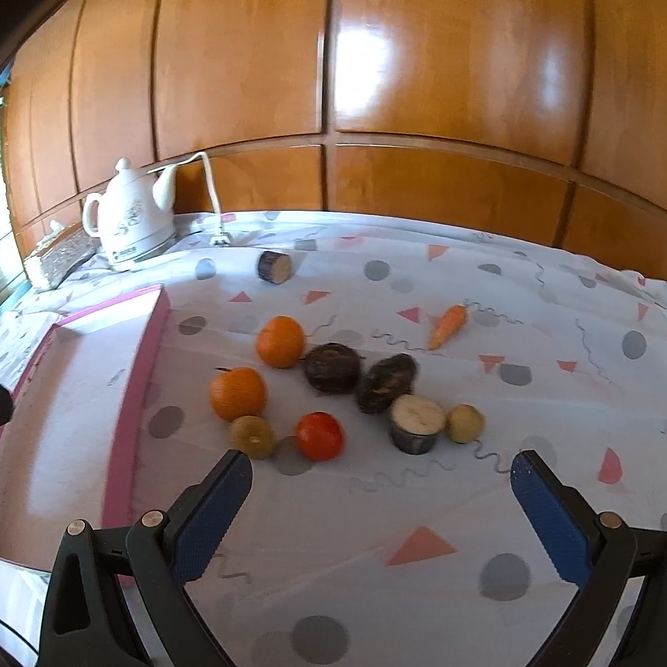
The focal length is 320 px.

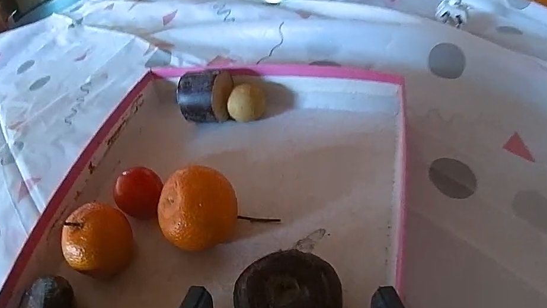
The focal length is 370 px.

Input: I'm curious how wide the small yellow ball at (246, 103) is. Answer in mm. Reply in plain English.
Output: Probably around 25 millimetres.
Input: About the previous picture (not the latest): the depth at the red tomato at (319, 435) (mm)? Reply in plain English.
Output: I'd say 177 millimetres.
